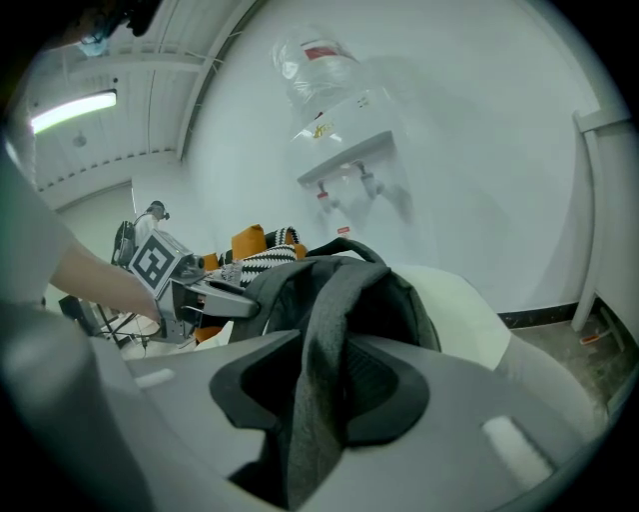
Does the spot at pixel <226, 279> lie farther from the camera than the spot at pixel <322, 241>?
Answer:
yes
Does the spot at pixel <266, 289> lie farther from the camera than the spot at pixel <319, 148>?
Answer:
no
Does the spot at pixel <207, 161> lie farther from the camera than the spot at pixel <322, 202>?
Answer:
yes
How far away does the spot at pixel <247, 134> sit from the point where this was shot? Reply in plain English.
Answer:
Estimated at 33.6 in.
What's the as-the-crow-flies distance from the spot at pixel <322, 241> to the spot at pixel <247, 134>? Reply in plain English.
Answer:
approx 43.2 in
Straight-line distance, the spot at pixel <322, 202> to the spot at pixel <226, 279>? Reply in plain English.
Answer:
18.1 in or so.
